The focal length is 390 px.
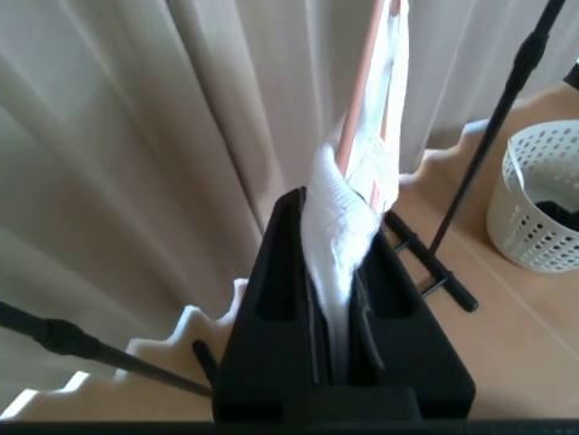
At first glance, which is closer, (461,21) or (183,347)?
(461,21)

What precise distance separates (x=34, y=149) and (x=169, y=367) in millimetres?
813

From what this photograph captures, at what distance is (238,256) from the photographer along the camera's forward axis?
1.054 m

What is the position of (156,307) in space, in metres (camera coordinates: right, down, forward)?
(-0.350, 0.236, 1.025)

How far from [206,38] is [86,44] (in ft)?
0.503

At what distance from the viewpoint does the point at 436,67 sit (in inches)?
34.75

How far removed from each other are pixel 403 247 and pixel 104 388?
3.178 ft

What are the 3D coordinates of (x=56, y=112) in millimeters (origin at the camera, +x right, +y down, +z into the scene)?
(-308, -138, 513)

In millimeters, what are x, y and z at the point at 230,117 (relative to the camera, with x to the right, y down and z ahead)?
(-100, -171, 670)

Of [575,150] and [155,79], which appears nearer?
[155,79]

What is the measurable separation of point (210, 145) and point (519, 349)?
982 millimetres

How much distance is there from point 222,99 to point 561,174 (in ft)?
3.532

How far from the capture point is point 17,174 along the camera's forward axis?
0.538 meters

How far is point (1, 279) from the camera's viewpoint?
0.640 m

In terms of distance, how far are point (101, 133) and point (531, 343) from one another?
3.813ft

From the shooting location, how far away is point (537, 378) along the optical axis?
40.17 inches

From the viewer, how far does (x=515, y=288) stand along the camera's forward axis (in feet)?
3.763

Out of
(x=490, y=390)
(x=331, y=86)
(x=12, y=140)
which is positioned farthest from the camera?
(x=490, y=390)

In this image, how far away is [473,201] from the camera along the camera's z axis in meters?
1.314

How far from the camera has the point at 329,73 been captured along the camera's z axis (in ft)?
2.359

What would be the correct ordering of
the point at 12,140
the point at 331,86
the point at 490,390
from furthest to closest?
the point at 490,390
the point at 331,86
the point at 12,140

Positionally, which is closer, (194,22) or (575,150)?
(194,22)

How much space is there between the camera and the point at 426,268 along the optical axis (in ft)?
3.892
